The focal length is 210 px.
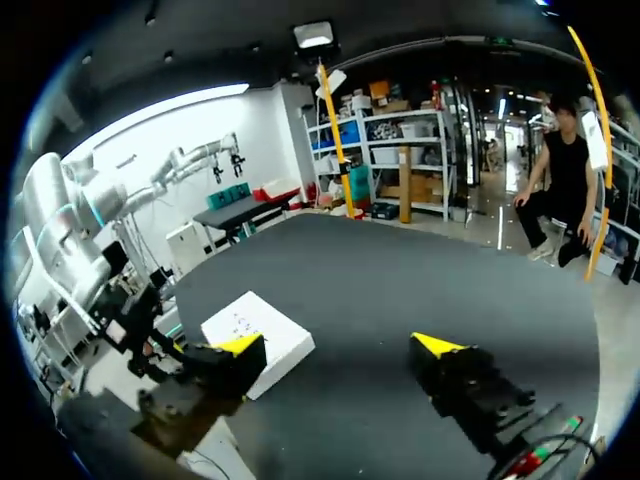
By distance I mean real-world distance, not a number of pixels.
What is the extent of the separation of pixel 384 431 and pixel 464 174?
2.731m

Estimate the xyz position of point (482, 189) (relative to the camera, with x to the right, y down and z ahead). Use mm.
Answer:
(3132, -1423, 3470)

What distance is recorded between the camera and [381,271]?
0.495m

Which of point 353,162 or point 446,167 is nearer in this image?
point 446,167

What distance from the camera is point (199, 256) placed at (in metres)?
2.512

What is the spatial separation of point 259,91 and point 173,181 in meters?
2.458

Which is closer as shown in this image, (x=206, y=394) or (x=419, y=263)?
(x=206, y=394)

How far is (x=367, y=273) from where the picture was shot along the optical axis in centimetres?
49.6

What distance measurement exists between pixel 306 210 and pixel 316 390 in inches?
145.80

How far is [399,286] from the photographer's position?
43.4 cm

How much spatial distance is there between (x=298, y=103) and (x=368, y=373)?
13.809ft

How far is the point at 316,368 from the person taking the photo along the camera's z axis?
296 millimetres

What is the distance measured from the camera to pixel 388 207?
2.804m

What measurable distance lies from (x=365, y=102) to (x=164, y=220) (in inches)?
130.39

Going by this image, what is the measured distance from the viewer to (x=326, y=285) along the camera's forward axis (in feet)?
1.593

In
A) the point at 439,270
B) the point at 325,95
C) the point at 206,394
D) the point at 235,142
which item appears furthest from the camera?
the point at 235,142

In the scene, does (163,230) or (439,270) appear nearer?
(439,270)

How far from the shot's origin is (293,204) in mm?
3839

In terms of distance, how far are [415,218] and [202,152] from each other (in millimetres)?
2529

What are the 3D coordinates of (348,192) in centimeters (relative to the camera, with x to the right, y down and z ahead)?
(8.9, -41.5, 131.3)

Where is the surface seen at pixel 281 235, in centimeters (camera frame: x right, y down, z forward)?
(-21.6, -8.6, 82.9)

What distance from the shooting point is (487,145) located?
4.035 metres

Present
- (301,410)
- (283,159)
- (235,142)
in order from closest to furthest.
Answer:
(301,410) → (235,142) → (283,159)
